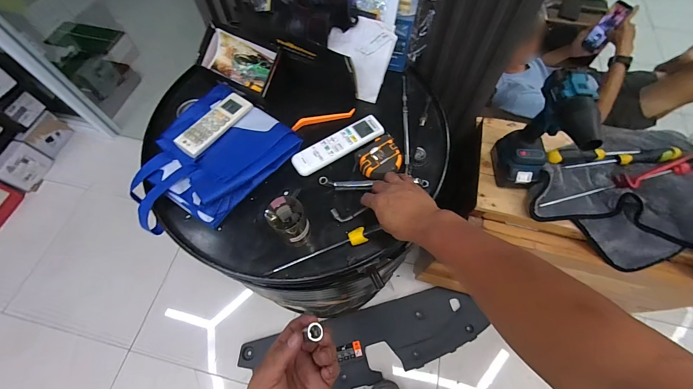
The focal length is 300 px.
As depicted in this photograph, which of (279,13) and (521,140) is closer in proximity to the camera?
(279,13)

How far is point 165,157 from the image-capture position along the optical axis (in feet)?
1.818

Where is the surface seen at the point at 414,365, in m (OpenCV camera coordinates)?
(0.267, 0.675, 1.192)

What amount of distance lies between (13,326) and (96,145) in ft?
2.797

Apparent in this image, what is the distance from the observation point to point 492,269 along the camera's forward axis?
1.010 ft

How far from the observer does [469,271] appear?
0.327 meters

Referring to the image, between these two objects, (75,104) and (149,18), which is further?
(149,18)

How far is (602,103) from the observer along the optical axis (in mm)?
1086

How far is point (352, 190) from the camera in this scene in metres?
0.533

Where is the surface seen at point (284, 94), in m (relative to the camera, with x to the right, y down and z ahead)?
(-0.131, -0.211, 0.641)

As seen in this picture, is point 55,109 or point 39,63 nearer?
point 39,63

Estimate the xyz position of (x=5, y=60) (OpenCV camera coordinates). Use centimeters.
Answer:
(-146.6, -57.6, 130.2)

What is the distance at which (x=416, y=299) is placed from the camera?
4.107 ft

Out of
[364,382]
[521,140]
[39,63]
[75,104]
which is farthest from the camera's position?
[75,104]

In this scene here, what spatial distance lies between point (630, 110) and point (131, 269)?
7.630ft

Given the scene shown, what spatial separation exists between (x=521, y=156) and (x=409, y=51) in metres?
0.318

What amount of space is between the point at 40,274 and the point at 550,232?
195.5cm

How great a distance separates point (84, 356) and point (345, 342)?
1141mm

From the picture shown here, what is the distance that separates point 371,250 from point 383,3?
0.454 meters

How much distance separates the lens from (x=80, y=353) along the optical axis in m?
1.310

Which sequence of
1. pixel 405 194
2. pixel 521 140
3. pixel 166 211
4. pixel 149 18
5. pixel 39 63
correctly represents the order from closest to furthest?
pixel 405 194
pixel 166 211
pixel 521 140
pixel 39 63
pixel 149 18

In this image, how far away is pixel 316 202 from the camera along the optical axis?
529mm

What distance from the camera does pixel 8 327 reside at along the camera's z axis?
4.176 feet
